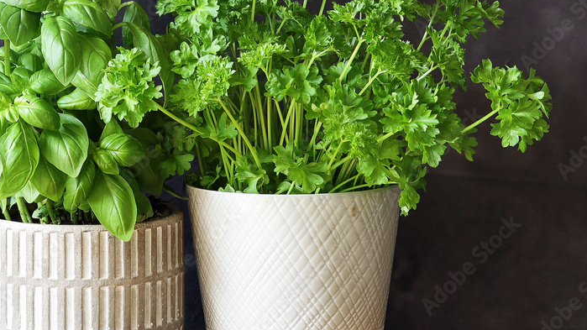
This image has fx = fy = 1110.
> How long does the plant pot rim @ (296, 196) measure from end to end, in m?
0.134 metres
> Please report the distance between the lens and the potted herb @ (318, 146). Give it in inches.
27.1 inches
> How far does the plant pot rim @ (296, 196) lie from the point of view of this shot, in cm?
69.3 centimetres
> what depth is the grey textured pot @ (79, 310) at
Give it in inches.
27.6 inches
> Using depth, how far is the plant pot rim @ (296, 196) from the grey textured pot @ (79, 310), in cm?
15.5 centimetres
